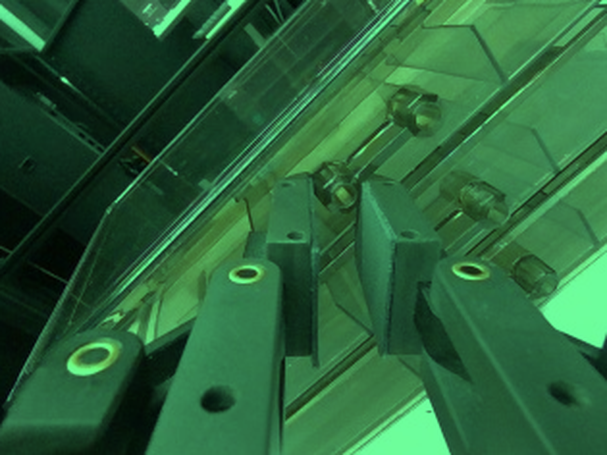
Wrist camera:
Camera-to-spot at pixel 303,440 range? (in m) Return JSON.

{"estimate_m": 0.142}

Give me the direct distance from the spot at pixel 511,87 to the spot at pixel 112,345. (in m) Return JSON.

{"estimate_m": 0.107}

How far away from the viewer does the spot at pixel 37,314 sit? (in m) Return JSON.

{"estimate_m": 1.099}

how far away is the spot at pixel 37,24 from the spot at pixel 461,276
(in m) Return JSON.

{"estimate_m": 2.005}

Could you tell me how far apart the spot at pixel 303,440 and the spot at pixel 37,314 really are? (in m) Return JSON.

{"estimate_m": 1.196}

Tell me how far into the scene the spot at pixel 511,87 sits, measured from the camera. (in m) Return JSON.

{"estimate_m": 0.106}

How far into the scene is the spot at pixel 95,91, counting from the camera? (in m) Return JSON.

{"estimate_m": 1.662}

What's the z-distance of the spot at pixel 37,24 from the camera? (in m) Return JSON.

{"estimate_m": 1.595}

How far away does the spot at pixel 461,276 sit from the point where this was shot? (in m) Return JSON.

{"estimate_m": 0.074}

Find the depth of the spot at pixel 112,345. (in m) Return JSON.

{"estimate_m": 0.063}

